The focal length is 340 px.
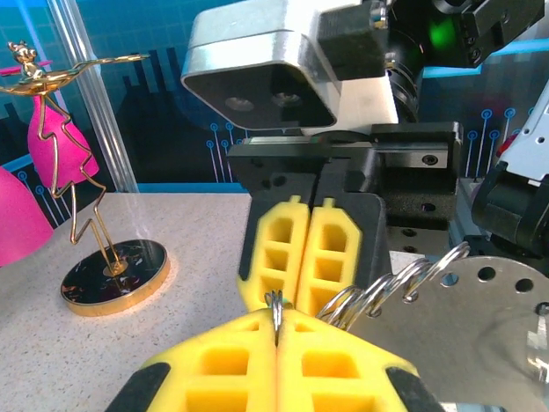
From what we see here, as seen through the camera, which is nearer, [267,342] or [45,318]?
[267,342]

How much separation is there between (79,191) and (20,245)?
47.4 centimetres

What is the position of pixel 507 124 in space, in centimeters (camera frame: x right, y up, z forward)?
(41.7, 14.6, 60.8)

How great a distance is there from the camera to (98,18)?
0.702 meters

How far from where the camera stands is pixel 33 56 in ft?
1.250

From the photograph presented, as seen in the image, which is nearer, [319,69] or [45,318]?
[319,69]

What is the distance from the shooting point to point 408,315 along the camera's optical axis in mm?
133

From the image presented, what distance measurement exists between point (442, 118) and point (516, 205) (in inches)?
13.53

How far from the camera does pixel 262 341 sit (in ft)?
0.239

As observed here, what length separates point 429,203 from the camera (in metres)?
0.148

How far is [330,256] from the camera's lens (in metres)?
0.125

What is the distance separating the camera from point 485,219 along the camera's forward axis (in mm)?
366

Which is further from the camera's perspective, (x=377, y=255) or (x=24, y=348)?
(x=24, y=348)

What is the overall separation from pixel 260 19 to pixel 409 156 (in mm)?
79

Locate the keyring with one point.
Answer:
[276, 312]

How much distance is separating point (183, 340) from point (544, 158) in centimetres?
42.7

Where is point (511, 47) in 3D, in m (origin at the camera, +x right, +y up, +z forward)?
(0.387, 0.257, 0.553)

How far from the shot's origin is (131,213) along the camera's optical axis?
721 millimetres
